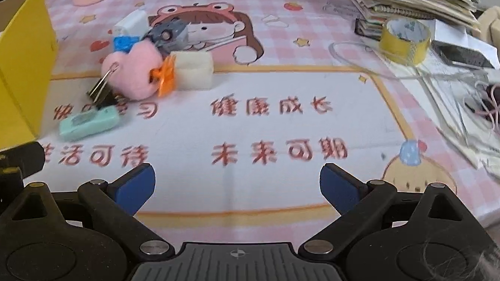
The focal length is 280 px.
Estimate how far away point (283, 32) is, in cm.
43.9
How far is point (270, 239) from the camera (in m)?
0.200
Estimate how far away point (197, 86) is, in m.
0.326
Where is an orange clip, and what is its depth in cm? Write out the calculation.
Location: (166, 73)
Edges: (162, 63), (163, 96)
Size in pixels = sqrt((163 - 162)^2 + (96 - 63)^2) = 33 px
Physical size: about 3.6 cm
Distance from the camera = focal length * physical size / size in pixels = 280 * 3.6 / 33 = 30.5 cm
